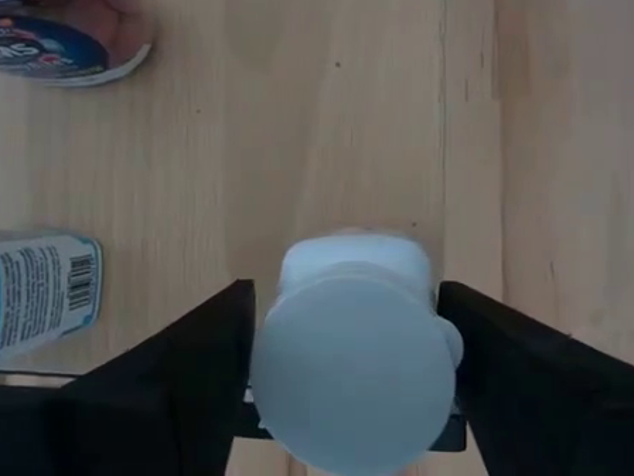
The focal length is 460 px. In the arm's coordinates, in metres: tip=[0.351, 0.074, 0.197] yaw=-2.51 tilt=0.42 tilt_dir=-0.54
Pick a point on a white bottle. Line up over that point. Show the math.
White bottle: pixel (351, 363)
Where the gripper would land: (355, 305)
Error right in the picture: about 0.002 m
Error up in the picture: about -0.006 m
Picture right, in the arm's axes = (cos(yaw), sin(yaw)) = (cos(-2.51), sin(-2.51)) = (-0.807, -0.590)
Picture up, in the arm's axes = (-sin(yaw), cos(yaw)) = (0.590, -0.807)
Move = error right * picture right + error up * picture up = 0.002 * (-0.807, -0.590) + (-0.006) * (0.590, -0.807) = (-0.005, 0.004) m
Goal = tip + move = (0.351, 0.074) + (-0.005, 0.004) = (0.346, 0.078) m
Distance to move = sqrt((-0.005)^2 + 0.004^2) = 0.006 m
Lined up already (within 0.02 m)? 0.006 < 0.02, so yes
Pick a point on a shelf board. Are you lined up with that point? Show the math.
Shelf board: pixel (324, 108)
Where the gripper would land: (355, 305)
Error right in the picture: about -0.014 m
Error up in the picture: about 0.064 m
Picture right, in the arm's axes = (cos(yaw), sin(yaw)) = (cos(-2.51), sin(-2.51)) = (-0.807, -0.590)
Picture up, in the arm's axes = (-sin(yaw), cos(yaw)) = (0.590, -0.807)
Move = error right * picture right + error up * picture up = -0.014 * (-0.807, -0.590) + 0.064 * (0.590, -0.807) = (0.049, -0.043) m
Goal = tip + move = (0.351, 0.074) + (0.049, -0.043) = (0.400, 0.031) m
Distance to move = sqrt(0.049^2 + (-0.043)^2) = 0.065 m
Lined up (within 0.02 m)? 0.065 >= 0.02, so no
